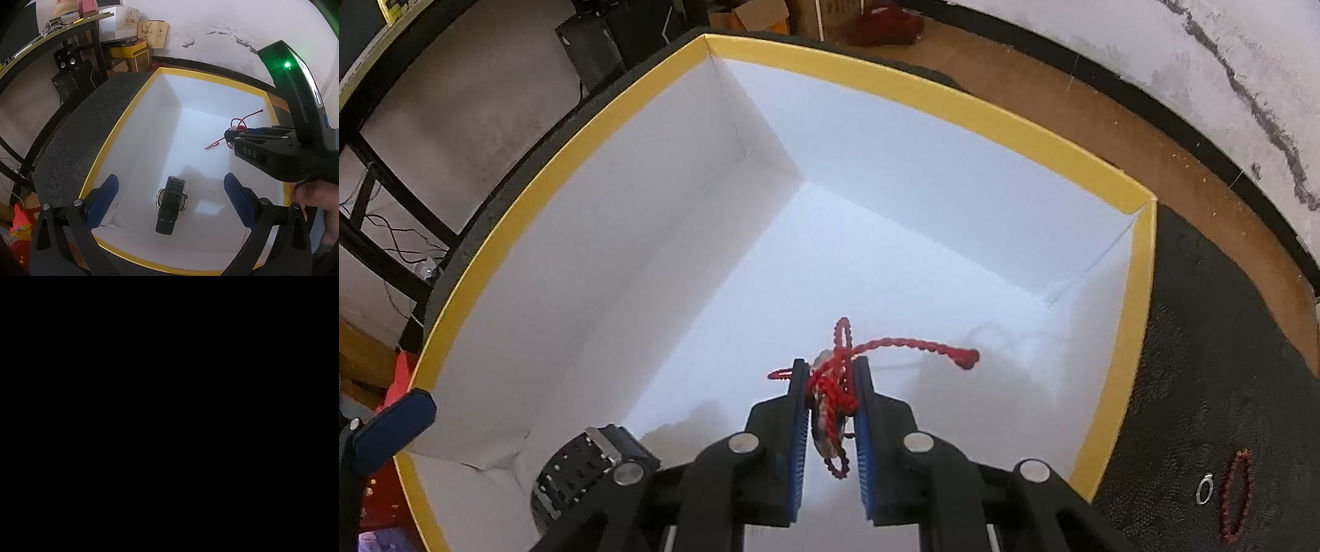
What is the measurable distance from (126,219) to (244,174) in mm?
230

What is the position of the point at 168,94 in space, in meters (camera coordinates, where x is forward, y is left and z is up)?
(0.298, 0.004, 0.101)

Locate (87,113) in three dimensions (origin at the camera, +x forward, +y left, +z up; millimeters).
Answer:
(318, 238, 69)

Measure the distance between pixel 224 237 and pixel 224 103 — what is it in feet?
0.886

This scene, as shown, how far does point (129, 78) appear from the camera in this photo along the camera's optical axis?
43.2 cm

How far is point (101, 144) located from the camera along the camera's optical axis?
25.8cm

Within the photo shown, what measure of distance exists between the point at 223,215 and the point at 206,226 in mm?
36

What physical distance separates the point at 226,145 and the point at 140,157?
0.179 metres

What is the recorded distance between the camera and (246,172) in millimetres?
220

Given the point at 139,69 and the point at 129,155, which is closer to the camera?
the point at 129,155

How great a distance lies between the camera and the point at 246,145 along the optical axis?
112 mm

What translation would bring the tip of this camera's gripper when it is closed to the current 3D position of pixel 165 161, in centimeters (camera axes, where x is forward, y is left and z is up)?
(10.8, 0.8, -0.9)

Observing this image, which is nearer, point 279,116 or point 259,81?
point 279,116

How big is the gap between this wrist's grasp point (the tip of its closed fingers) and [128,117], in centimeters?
9.7

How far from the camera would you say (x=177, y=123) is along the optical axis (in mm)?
292

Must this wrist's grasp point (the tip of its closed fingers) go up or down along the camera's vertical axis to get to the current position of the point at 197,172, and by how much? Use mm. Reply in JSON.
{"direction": "down", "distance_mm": 29}

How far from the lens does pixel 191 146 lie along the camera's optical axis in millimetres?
257

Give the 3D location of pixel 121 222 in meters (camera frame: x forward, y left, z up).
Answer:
(0.167, 0.079, -0.138)

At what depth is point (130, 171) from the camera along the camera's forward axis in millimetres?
219

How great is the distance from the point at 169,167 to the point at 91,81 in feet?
3.120

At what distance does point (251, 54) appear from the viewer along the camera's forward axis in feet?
3.275

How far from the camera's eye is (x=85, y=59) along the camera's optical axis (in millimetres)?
721

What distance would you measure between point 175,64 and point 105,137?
150.5 centimetres

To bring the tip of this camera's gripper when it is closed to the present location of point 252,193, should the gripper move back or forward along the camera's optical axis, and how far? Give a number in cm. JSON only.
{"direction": "back", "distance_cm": 5.9}

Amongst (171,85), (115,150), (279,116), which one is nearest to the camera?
(115,150)

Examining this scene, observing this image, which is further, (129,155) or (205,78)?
(205,78)

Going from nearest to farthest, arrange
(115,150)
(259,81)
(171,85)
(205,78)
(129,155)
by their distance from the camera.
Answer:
1. (115,150)
2. (129,155)
3. (205,78)
4. (171,85)
5. (259,81)
